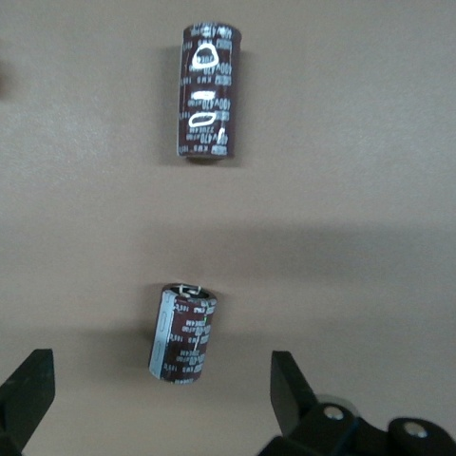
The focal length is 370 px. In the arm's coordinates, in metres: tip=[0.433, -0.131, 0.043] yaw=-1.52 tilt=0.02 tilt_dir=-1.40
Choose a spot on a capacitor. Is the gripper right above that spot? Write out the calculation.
Capacitor: at (187, 306)
Spot straight below the gripper: (164, 349)
Error right in the image ≈ 0.012 m
Error up in the image ≈ 0.022 m
Image right, in the arm's axes = (cos(yaw), sin(yaw)) = (cos(-1.52), sin(-1.52)) = (0.051, -0.999)
Image up, in the arm's axes = (-sin(yaw), cos(yaw)) = (0.999, 0.051)
Move = error right × image right + error up × image up = 0.012 × (0.051, -0.999) + 0.022 × (0.999, 0.051) = (0.023, -0.011) m
New position = tip + move = (0.433, -0.131) + (0.023, -0.011) = (0.456, -0.142) m
Length of the move = √(0.023² + (-0.011)²) = 0.025 m
Lined up (within 0.02 m)? 0.025 ≥ 0.02, so no
